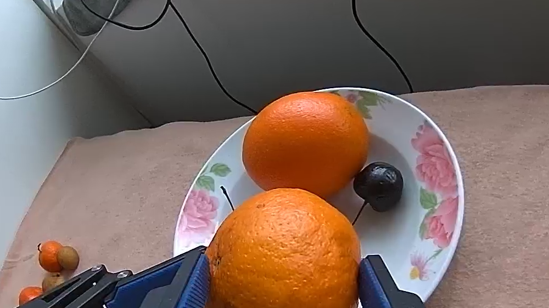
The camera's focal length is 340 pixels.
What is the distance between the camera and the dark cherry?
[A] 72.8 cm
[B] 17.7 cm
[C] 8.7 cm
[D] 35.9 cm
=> [B]
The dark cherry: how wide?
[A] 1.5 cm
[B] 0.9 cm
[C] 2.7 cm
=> [C]
